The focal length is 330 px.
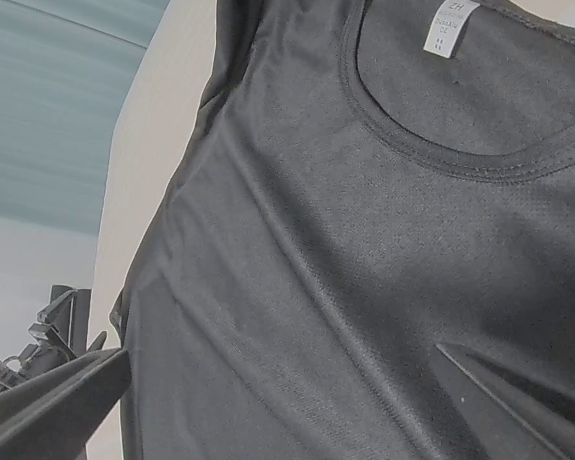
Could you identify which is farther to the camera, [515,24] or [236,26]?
[236,26]

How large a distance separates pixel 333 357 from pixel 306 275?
1.85 inches

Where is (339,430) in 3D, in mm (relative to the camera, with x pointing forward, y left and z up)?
(148, -25, -97)

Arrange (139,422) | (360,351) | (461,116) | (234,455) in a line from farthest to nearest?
(139,422) → (234,455) → (360,351) → (461,116)

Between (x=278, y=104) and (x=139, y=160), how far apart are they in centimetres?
54.1

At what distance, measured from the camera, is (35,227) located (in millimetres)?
2117

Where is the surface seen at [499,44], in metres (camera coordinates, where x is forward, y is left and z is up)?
(0.111, -0.089, 0.074)

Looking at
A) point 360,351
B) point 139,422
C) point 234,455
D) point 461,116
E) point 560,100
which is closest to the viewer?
point 560,100

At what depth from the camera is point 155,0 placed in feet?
4.065

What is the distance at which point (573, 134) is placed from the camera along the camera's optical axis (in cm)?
8.9

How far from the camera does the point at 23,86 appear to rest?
4.441 feet

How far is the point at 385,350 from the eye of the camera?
0.139m

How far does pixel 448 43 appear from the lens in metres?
0.132

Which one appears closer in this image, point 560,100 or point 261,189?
point 560,100

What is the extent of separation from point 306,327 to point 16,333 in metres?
2.468

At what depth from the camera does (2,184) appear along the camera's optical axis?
179.5 cm

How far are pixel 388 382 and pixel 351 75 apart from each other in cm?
16.3

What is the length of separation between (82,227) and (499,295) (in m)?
2.837

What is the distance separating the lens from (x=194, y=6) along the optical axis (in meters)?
0.600

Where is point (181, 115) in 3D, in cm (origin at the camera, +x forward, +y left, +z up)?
(47.2, 16.3, 17.4)

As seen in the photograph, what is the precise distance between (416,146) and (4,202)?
275.7 cm

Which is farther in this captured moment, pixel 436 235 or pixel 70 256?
pixel 70 256

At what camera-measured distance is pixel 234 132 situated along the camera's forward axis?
0.291 m
